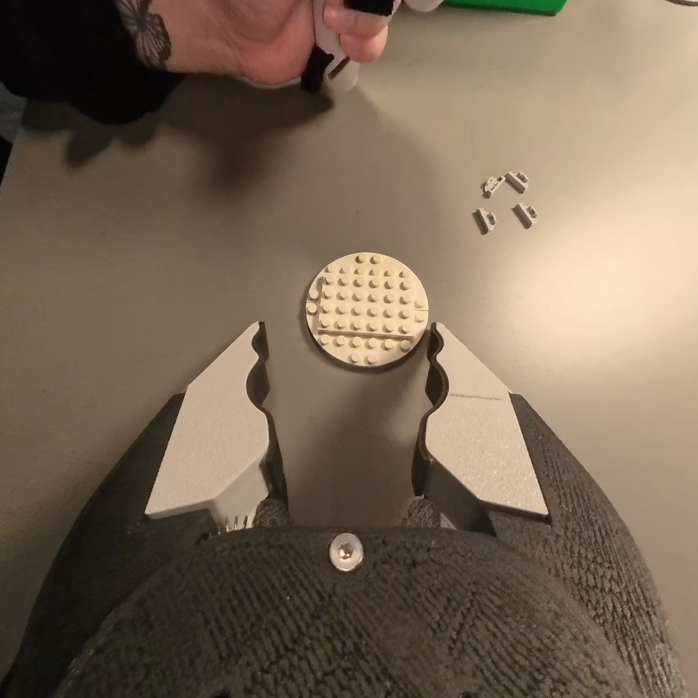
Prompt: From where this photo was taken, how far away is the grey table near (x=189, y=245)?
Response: 16.7 cm

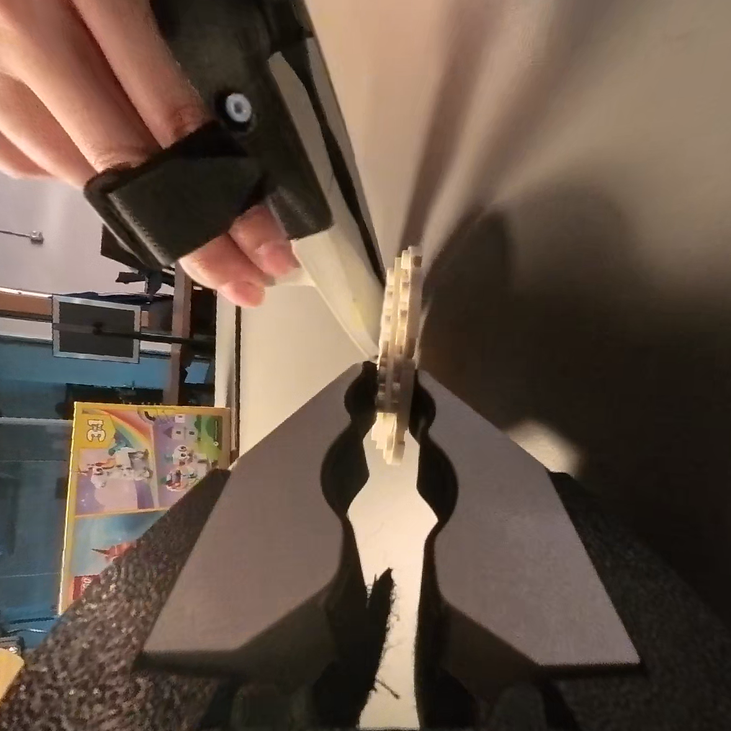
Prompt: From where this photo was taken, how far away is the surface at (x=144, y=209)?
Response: 13.6 cm

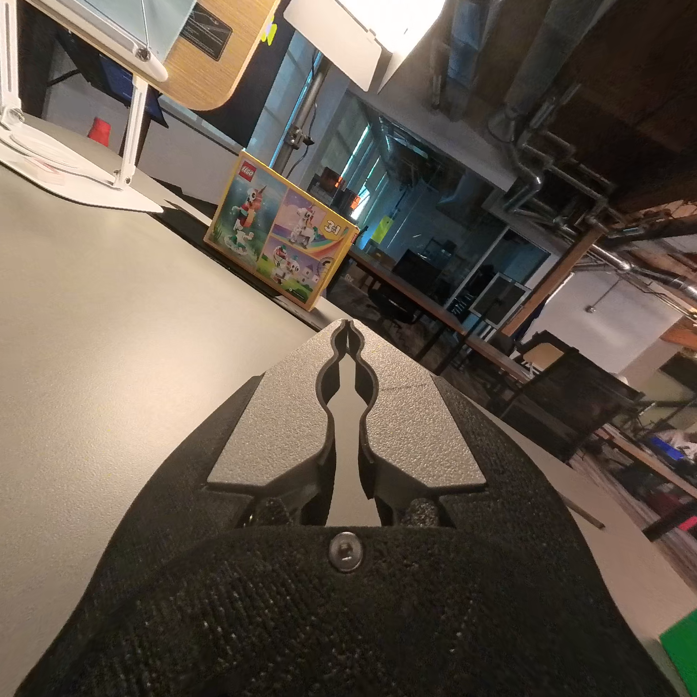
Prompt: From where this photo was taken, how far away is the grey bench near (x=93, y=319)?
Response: 20.1 cm

